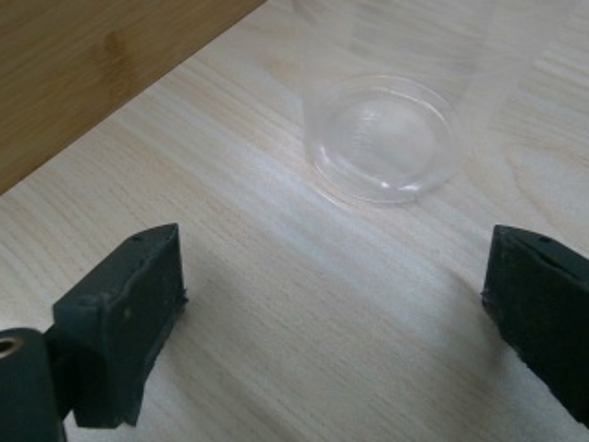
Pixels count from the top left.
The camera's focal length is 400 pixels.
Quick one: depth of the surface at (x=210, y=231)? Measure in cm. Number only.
11.4
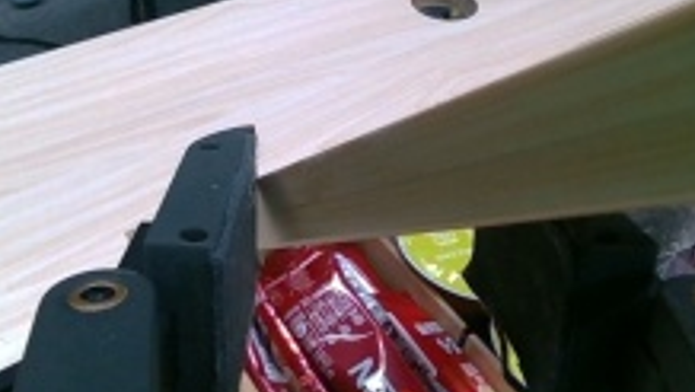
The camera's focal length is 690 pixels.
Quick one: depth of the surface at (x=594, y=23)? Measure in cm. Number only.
50.9
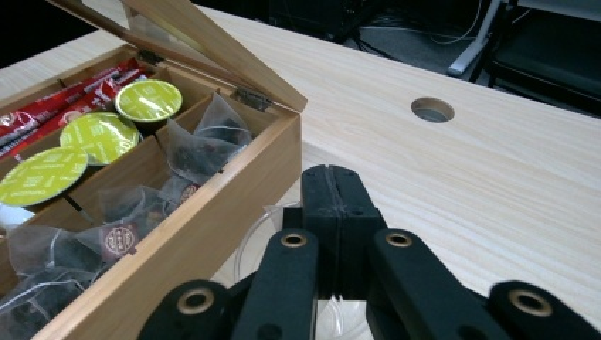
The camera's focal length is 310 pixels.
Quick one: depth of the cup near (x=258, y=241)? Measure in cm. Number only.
25.4
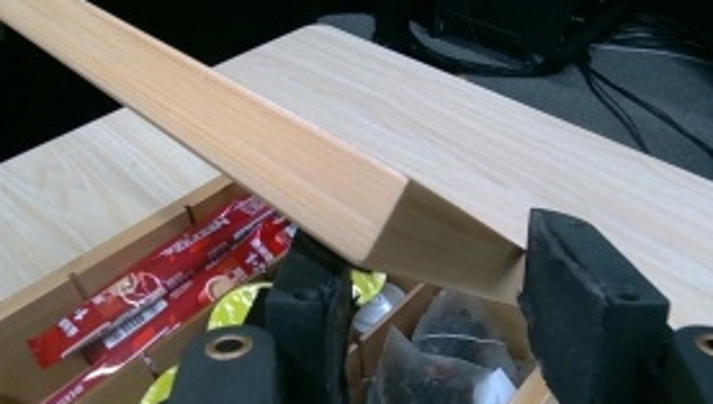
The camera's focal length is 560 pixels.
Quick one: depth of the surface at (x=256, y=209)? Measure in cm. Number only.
31.6
